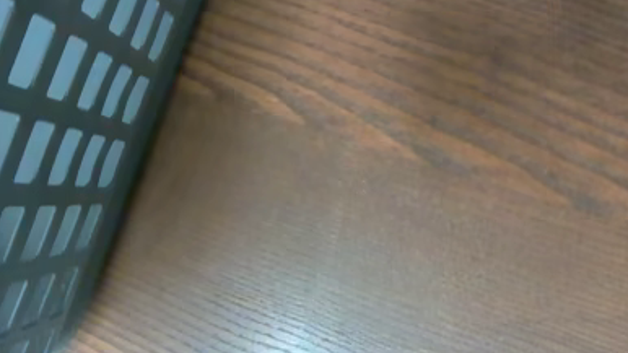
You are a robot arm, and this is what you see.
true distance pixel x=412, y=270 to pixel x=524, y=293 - 7 centimetres
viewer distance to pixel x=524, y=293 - 29 centimetres
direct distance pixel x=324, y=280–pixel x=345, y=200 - 5 centimetres
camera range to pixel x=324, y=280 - 32 centimetres
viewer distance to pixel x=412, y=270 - 31 centimetres
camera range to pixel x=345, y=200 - 32 centimetres
